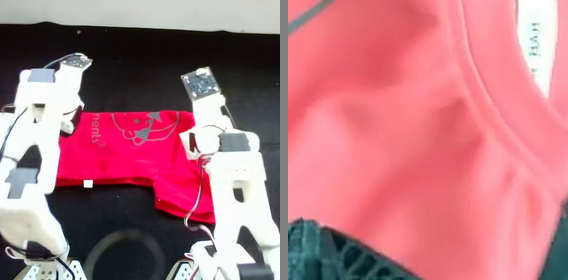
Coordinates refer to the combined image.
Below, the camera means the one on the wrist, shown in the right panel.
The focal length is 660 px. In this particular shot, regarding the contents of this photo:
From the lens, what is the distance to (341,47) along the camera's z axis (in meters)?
0.222

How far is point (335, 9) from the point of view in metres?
0.222

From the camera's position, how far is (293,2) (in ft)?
0.720

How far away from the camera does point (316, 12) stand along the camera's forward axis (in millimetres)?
221

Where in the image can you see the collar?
(511,117)

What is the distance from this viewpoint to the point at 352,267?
114 mm

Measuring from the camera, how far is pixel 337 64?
0.726 feet
